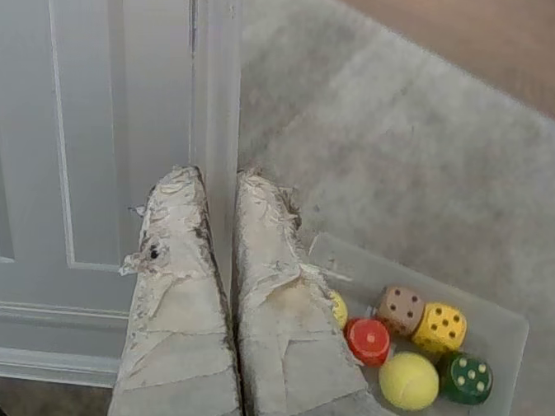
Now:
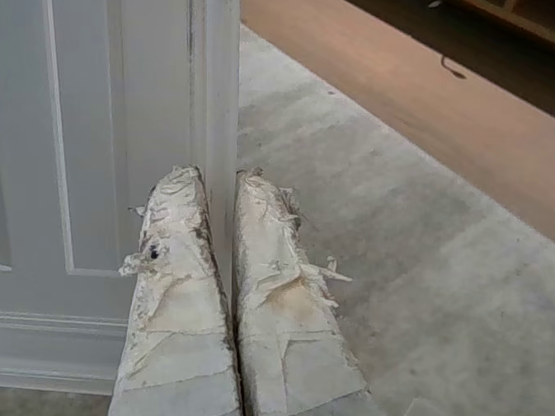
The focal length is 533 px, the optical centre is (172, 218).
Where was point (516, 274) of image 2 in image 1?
[403, 93]
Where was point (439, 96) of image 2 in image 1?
out of view
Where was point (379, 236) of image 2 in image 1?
[269, 80]
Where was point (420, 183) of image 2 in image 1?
[305, 16]
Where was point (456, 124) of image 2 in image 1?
out of view
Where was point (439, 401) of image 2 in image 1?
[341, 230]
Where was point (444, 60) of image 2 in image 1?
out of view
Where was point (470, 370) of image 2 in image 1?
[367, 195]
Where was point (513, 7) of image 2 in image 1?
out of view
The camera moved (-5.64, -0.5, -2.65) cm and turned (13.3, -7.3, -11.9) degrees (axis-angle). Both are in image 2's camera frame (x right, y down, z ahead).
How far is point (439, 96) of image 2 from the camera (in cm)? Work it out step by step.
Match in image 1: out of view, so can't triangulate
Depth ≈ 118.3 cm
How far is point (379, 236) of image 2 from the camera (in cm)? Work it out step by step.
Match in image 1: (269, 80)
Lens distortion: small
Without the rotation = (269, 80) rotated by (-13.3, 7.3, 11.9) degrees = (351, 233)
Shift in x = 351 − 379 = -28 px
Pixels from centre = 351 − 172 = 179 px
Depth = (focal length × move right − pixels from centre × move ahead) ÷ shift = (533 × (-5.64) − 179 × (-2.65)) ÷ (-28) = (-3006.12 − (-474.35)) ÷ (-28) = -2531.77 ÷ (-28) = 90.4 cm
